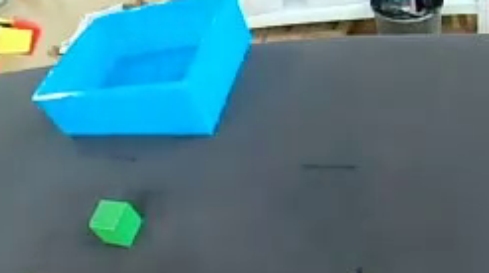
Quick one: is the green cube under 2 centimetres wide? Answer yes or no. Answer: no
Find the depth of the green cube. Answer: 34.8 centimetres
